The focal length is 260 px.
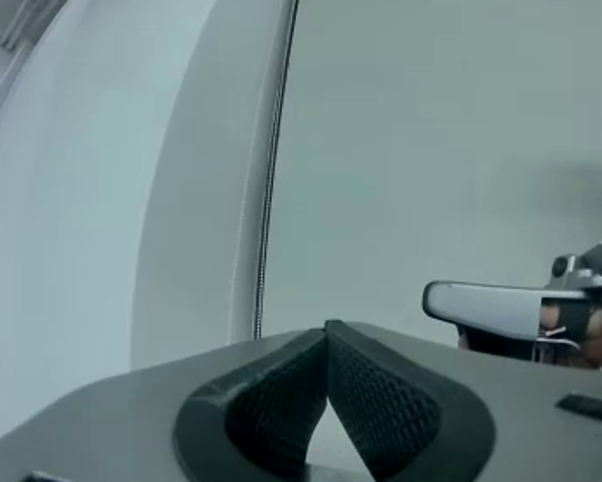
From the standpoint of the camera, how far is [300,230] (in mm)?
423

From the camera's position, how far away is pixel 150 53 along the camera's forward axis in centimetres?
33.8

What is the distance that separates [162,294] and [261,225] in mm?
210

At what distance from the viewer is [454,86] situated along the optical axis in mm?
348

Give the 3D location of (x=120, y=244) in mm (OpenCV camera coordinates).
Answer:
(-207, 9, 276)

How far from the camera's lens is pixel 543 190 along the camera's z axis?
28.8 centimetres

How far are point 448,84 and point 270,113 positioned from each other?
0.335 metres

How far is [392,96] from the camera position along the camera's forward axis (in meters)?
0.388

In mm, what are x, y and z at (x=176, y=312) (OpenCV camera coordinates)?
(-150, 89, 307)

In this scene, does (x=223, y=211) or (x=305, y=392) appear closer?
(x=305, y=392)

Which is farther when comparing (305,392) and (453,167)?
(453,167)

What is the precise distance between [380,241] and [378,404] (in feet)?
1.021

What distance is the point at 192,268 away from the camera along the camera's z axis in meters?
0.330

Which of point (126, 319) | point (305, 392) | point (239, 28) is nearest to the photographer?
point (305, 392)

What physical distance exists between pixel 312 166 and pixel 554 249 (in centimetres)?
39.5

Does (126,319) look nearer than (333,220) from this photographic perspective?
Yes

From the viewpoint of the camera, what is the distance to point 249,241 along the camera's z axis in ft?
1.442

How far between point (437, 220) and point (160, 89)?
42.9cm

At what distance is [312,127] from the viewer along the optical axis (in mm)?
437

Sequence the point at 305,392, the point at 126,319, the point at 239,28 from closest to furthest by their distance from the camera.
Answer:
the point at 305,392 < the point at 126,319 < the point at 239,28

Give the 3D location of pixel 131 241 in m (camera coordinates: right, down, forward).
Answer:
(-0.188, 0.005, 0.270)

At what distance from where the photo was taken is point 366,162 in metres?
0.394

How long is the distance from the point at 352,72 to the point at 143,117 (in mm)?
366
